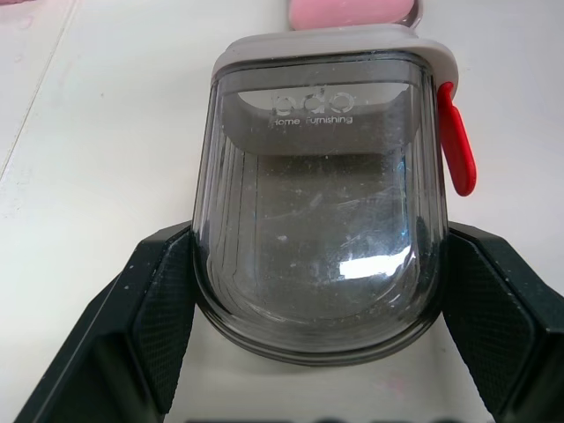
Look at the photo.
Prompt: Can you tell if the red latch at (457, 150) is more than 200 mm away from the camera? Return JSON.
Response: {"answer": false}

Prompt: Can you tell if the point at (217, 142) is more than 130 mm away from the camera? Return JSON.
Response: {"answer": false}

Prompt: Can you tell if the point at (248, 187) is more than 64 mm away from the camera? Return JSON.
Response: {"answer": true}

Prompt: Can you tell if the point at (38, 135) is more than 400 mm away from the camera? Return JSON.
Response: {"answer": false}

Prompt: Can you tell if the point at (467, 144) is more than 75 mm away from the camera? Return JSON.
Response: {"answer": true}

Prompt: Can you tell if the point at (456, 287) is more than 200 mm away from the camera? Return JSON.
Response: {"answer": false}

